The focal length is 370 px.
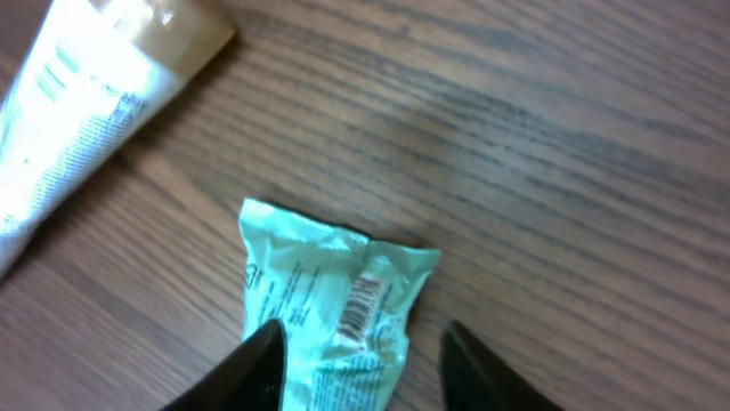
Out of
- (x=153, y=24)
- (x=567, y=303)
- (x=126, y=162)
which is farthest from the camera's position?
(x=126, y=162)

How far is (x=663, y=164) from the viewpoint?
5.54 inches

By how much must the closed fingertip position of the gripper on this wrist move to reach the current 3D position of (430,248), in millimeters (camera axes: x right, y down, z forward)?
(29, -16, 62)

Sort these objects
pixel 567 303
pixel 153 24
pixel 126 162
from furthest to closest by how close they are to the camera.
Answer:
pixel 126 162
pixel 567 303
pixel 153 24

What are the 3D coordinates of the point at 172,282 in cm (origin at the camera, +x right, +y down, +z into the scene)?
(-9.1, 3.8, 17.7)

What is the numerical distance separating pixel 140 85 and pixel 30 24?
0.336 feet

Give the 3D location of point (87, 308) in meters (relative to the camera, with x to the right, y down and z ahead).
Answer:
(-0.140, 0.054, 0.186)

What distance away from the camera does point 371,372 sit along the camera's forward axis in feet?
0.468

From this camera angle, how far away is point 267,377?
0.078m

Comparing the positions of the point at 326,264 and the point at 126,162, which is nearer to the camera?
the point at 326,264

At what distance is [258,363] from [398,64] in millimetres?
125

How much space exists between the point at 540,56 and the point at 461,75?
0.101 ft

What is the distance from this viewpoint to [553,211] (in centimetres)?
14.8

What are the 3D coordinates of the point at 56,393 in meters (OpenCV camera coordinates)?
(-0.161, 0.100, 0.194)

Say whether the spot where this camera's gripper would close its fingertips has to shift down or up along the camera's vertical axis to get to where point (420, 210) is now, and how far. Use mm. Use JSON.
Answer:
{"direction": "up", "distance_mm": 32}

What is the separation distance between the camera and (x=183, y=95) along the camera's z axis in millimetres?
169

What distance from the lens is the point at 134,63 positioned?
0.129 m

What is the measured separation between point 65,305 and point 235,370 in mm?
179

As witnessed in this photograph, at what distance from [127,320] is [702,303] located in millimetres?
253

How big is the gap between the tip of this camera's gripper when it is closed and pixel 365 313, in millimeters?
47

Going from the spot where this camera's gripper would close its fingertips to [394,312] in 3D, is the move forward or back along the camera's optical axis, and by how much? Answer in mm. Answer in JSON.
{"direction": "forward", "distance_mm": 50}

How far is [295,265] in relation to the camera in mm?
147

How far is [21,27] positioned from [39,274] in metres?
0.122

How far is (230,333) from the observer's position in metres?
0.175

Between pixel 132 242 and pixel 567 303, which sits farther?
pixel 132 242

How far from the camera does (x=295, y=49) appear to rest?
6.26 inches

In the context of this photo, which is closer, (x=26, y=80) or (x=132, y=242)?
(x=26, y=80)
